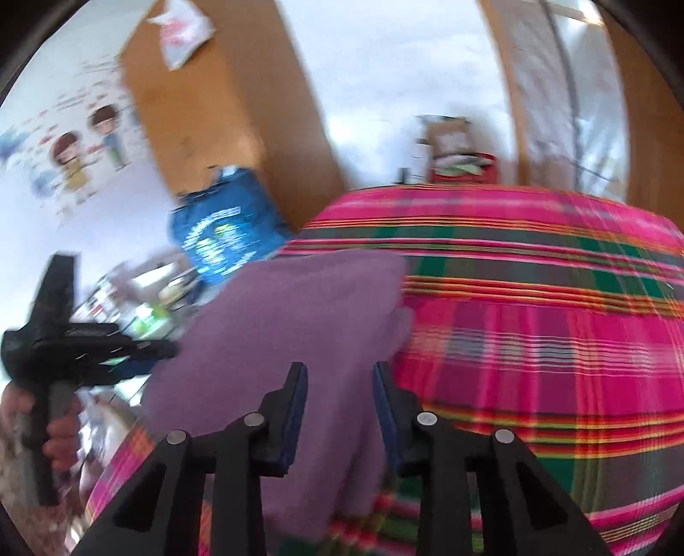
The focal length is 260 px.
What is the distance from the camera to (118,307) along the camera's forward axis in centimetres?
86.1

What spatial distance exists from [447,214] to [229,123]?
0.912 m

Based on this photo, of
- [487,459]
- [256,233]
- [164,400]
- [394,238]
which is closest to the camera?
[487,459]

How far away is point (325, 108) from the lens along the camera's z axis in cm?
111.6

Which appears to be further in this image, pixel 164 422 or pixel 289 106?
pixel 289 106

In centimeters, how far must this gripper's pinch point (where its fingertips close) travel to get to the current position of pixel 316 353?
4.5

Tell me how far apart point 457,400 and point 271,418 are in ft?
0.406

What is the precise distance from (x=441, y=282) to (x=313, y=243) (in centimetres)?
20.9

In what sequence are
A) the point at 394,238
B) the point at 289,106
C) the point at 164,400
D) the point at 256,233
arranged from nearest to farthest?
the point at 164,400, the point at 394,238, the point at 256,233, the point at 289,106

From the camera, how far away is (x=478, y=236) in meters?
0.278

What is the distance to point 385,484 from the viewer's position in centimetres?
12.4

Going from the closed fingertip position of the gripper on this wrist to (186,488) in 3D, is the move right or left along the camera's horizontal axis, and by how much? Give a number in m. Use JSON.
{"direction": "left", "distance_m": 0.044}

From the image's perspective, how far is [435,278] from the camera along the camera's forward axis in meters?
0.245

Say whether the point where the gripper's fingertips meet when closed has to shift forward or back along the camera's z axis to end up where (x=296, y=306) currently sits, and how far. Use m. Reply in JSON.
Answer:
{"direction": "forward", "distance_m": 0.078}

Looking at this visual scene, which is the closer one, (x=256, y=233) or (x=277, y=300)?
(x=277, y=300)

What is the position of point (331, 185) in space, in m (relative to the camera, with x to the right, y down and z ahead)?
(-0.043, -0.602, 1.294)

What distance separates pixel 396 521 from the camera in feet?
0.341

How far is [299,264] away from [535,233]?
282 mm

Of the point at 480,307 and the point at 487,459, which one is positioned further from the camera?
the point at 480,307

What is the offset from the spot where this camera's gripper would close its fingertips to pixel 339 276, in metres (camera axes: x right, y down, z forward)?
(-0.001, -0.055, 0.083)

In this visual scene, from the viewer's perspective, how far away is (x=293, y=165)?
102.0cm

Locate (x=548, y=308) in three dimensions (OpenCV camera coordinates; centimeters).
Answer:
(17.9, 0.7, 17.2)

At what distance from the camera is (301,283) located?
0.733 feet

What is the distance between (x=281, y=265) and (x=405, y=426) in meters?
0.202

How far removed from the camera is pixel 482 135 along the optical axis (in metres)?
0.893

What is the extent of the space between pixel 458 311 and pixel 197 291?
2.266 feet

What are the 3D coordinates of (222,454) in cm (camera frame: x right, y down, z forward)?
(-3.5, 4.6, 6.2)
